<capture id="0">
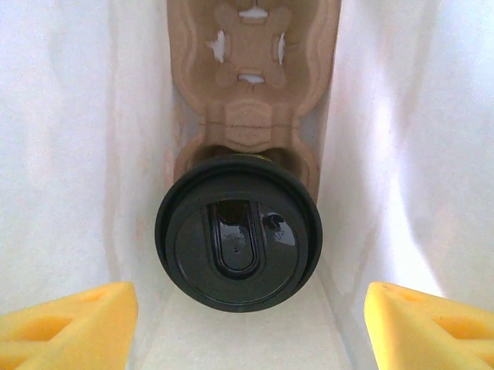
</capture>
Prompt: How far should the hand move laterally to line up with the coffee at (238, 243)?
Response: Left 0.6 centimeters

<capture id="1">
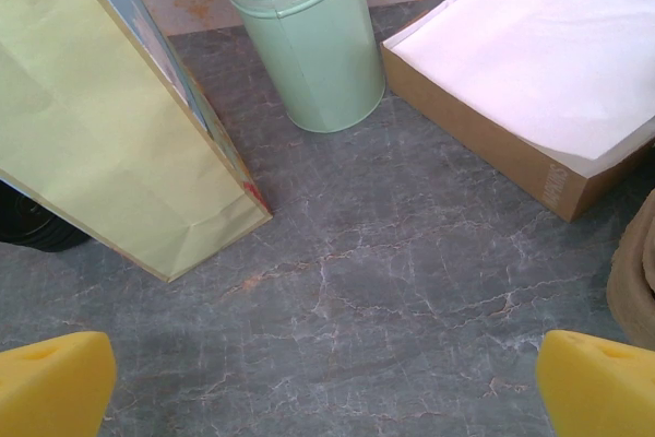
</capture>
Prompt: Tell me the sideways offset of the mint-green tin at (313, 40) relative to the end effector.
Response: Left 0.8 centimeters

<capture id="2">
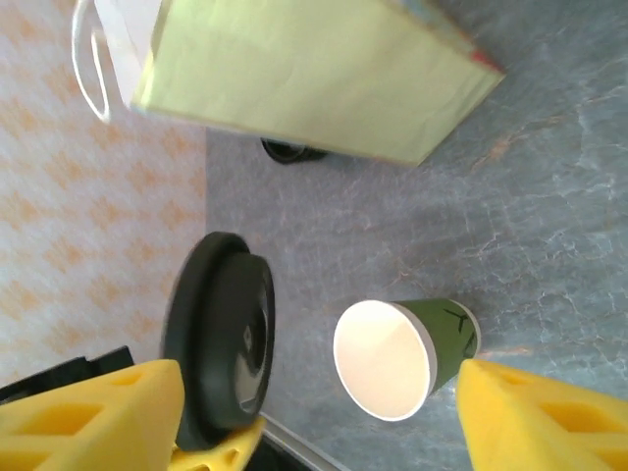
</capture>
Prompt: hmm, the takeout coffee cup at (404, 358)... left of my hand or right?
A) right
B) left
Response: A

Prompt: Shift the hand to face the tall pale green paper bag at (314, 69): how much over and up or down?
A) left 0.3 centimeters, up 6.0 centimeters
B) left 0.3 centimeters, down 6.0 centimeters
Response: A

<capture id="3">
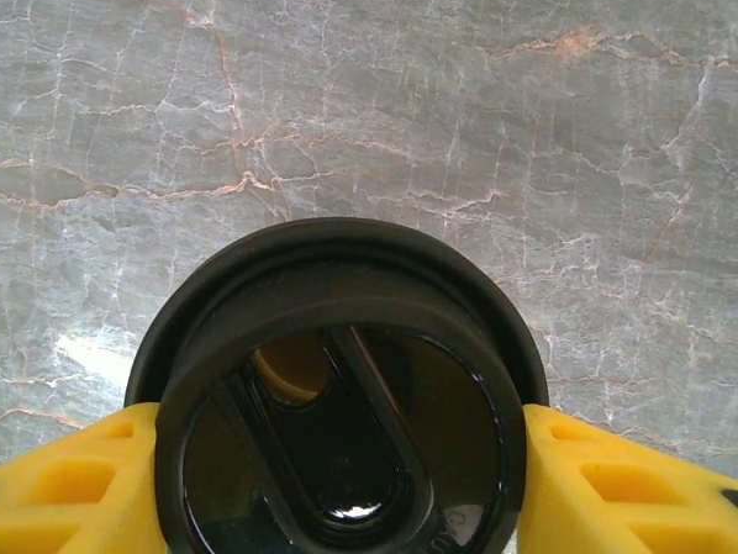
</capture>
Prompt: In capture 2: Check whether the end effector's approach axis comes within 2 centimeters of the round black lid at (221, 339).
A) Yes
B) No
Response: B

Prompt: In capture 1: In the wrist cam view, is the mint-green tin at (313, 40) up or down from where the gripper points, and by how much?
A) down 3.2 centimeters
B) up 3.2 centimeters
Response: B

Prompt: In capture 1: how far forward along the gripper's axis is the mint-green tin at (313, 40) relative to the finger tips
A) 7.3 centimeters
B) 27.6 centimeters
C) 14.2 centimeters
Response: B

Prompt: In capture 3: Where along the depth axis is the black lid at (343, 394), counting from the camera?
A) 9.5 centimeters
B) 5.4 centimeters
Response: A

